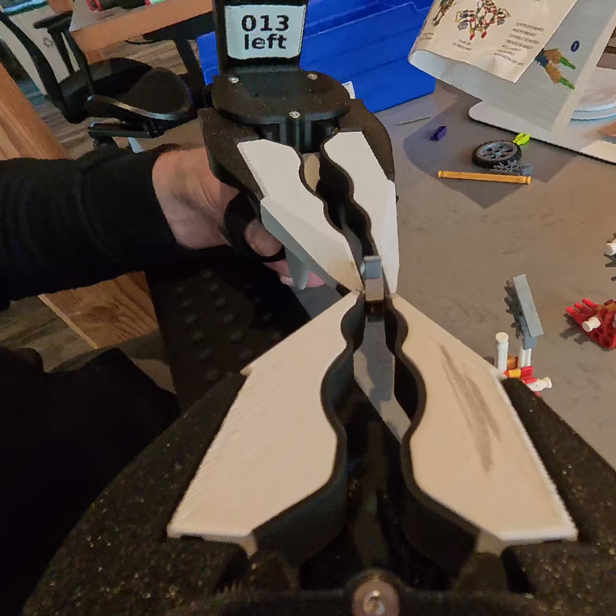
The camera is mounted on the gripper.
What is the range offset of the spot at pixel (x=0, y=110) behind the spot at pixel (x=533, y=575) (millimetres)?
687 mm.
What's the range from the camera to the spot at pixel (x=84, y=82) (millimetres)?
2281 mm.
So is the spot at pixel (x=284, y=57) further from the camera than 600 mm, would you say?
No.
